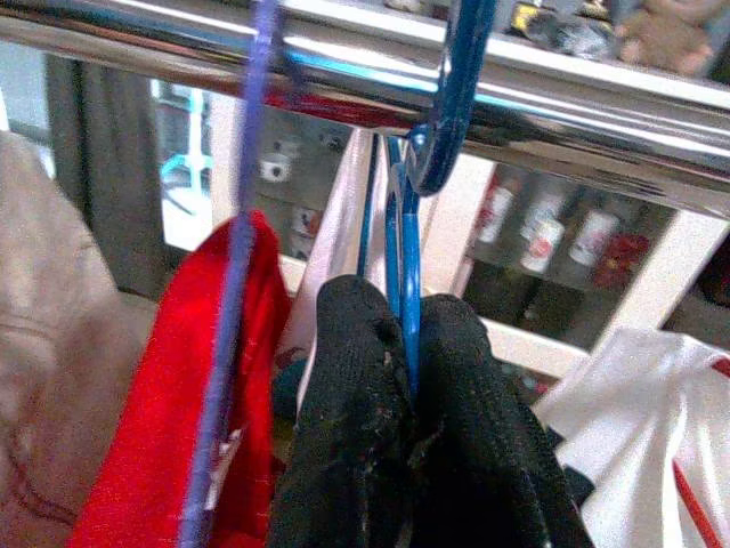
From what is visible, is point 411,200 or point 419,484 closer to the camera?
point 419,484

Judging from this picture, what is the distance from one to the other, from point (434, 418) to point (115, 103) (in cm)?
116.1

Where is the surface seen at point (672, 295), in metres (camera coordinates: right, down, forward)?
(0.475, 0.038, 0.711)

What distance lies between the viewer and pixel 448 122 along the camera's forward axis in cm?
7.1

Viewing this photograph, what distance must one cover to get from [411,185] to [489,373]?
0.035 m

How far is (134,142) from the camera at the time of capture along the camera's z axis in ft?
3.562

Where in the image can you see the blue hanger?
(402, 246)

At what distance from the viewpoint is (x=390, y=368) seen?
0.220 ft

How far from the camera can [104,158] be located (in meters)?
1.029

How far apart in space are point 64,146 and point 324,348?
1.203 m

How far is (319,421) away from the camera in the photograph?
60 millimetres

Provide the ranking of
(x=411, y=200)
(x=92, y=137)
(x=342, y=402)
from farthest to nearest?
(x=92, y=137)
(x=411, y=200)
(x=342, y=402)

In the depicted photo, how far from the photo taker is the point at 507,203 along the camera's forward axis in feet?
2.589

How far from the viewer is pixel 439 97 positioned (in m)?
0.069

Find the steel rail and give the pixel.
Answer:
(594, 97)

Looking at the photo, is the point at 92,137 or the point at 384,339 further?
the point at 92,137

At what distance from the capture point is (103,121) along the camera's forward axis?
38.84 inches

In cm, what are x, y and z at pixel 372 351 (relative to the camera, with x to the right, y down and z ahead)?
(0.1, 1.2, 6.9)

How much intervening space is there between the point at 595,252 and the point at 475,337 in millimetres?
806
